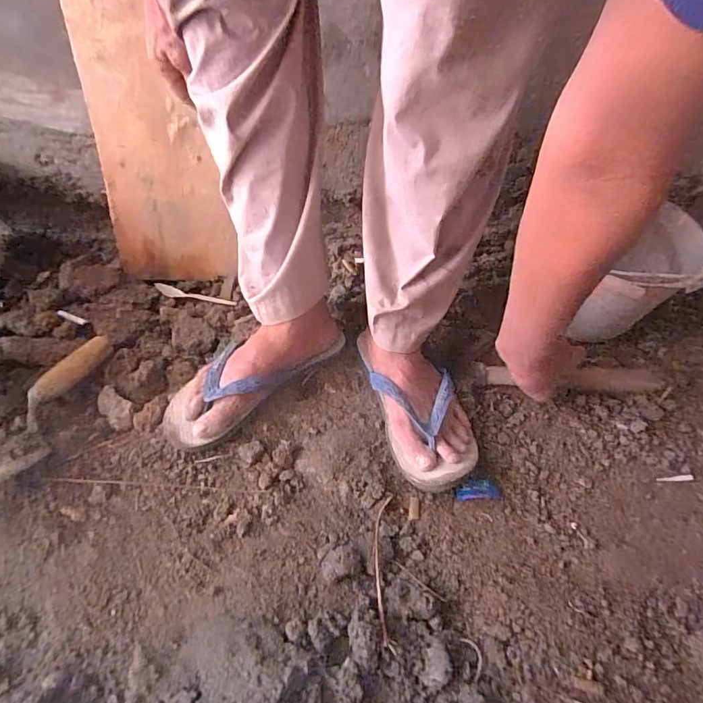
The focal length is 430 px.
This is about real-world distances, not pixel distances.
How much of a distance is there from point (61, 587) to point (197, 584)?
0.13 metres

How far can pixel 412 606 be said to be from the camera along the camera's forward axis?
38.1 centimetres

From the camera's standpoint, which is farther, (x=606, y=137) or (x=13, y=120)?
(x=13, y=120)

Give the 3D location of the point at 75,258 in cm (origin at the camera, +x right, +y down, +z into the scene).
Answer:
(-43.8, -14.5, 69.8)

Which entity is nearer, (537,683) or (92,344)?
(537,683)

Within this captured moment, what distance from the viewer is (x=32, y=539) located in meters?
0.44

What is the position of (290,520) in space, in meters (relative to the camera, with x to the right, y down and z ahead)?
(-0.064, 0.180, 0.448)

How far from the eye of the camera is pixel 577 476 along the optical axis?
1.588ft

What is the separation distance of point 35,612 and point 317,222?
481 millimetres

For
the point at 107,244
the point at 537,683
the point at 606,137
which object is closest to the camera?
the point at 606,137

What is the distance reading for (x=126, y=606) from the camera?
1.299 ft

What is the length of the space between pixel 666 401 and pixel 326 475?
46.5 centimetres

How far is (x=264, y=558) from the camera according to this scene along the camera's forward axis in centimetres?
42.1

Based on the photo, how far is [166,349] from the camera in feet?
2.12

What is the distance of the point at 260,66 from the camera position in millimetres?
401

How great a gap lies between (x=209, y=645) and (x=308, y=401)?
277 millimetres

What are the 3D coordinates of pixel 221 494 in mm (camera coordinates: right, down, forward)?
(-144, 160, 474)

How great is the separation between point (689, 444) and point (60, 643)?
27.74 inches

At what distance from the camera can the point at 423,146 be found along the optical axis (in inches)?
15.02

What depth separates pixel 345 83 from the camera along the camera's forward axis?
25.40 inches

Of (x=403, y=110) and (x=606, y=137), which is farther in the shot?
(x=403, y=110)

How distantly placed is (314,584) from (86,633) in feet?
0.67

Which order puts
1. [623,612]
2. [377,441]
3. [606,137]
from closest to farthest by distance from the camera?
[606,137] < [623,612] < [377,441]
